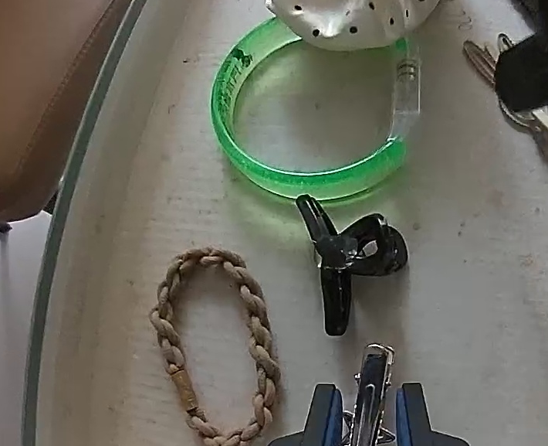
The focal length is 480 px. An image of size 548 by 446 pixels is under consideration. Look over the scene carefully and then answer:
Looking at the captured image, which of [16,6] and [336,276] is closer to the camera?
[336,276]

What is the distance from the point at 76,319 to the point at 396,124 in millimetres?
124

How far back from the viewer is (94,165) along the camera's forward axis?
15.7cm

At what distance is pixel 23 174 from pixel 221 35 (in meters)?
0.28

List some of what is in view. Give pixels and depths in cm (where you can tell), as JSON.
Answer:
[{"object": "green translucent bangle", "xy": [309, 120]}, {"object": "braided beige hair tie", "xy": [216, 352]}, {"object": "silver spiked hair clip", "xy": [367, 437], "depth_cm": 12.5}]

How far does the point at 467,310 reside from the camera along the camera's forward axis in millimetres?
138

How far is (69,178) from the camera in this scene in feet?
0.49

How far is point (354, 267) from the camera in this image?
5.32 inches

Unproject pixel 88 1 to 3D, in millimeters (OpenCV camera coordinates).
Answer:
(-192, -218, 413)

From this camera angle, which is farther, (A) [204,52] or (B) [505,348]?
(A) [204,52]

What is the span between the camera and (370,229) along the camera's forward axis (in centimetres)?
14.0

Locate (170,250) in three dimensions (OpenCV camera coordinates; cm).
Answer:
(-3.7, 0.9, 16.5)

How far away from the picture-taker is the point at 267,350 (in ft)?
0.47

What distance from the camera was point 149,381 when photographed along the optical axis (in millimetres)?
153

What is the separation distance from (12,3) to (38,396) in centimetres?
49.3

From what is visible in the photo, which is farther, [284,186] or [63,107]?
[63,107]

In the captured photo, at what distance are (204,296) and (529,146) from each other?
124 mm

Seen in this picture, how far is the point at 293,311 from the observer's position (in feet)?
0.49
